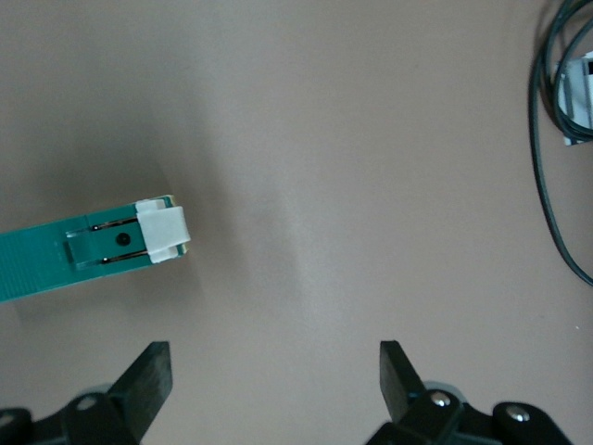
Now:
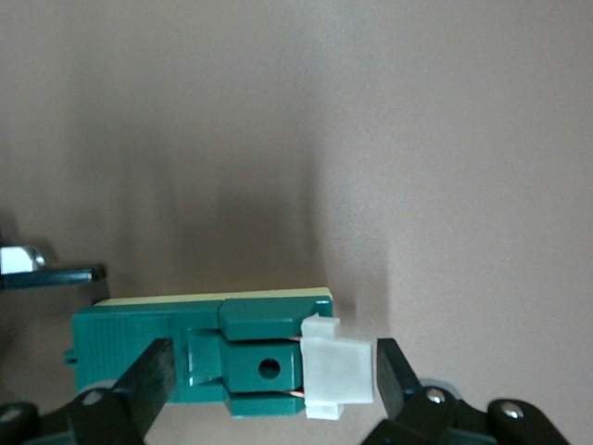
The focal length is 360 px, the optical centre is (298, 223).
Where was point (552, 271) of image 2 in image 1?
[325, 156]
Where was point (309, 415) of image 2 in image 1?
[153, 261]
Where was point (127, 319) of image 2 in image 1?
[19, 234]
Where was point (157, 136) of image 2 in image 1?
[16, 106]
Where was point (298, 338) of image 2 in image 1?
[136, 215]
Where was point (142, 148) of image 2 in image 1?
[5, 117]
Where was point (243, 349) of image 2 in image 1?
[102, 230]
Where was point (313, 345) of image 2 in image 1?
[145, 216]
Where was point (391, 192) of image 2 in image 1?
[203, 120]
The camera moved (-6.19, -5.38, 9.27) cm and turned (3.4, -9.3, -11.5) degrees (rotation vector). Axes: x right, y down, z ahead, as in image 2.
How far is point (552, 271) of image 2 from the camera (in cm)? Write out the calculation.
Match in image 1: (325, 156)
Lens distortion: small
Corrected for the turn = (325, 156) rotated by (-3.4, 9.3, 11.5) degrees = (395, 189)
Parallax in x = 395 - 552 = -157 px
Pixels from centre = 395 - 298 = 97 px
Depth = (focal length * move right - pixels from centre * move ahead) / parallax = (360 * (-6.19) - 97 * 9.27) / (-157) = (-2228.4 - 899.19) / (-157) = -3127.59 / (-157) = 19.9 cm
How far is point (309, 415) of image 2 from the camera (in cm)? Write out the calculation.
Match in image 1: (153, 261)
Lens distortion: small
Corrected for the turn = (153, 261) rotated by (-3.4, 9.3, 11.5) degrees = (210, 257)
Parallax in y = 257 - 415 = -158 px
Pixels from centre = 257 - 223 = 34 px
Depth = (focal length * move down - pixels from centre * move ahead) / parallax = (360 * (-5.38) - 34 * 9.27) / (-158) = (-1936.8 - 315.18) / (-158) = -2251.98 / (-158) = 14.3 cm
